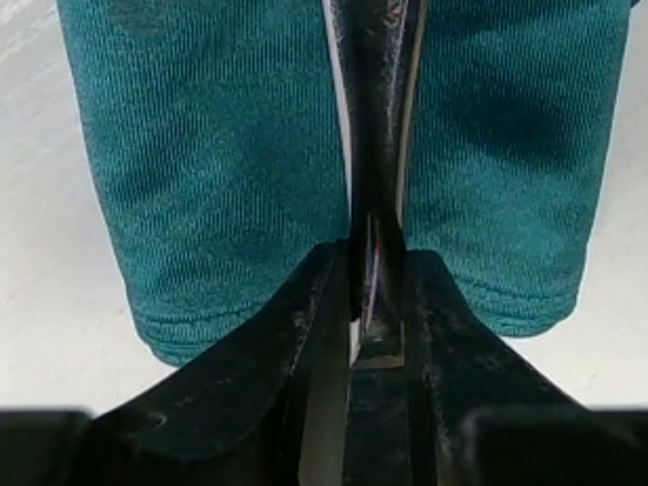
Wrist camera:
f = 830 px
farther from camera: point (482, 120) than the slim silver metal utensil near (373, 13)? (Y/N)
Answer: Y.
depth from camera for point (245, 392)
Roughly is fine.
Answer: 8 centimeters.
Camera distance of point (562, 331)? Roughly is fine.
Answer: 20 centimeters.
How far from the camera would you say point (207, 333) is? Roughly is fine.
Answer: 16 centimeters.
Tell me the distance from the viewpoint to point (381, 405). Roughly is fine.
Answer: 15 centimeters.
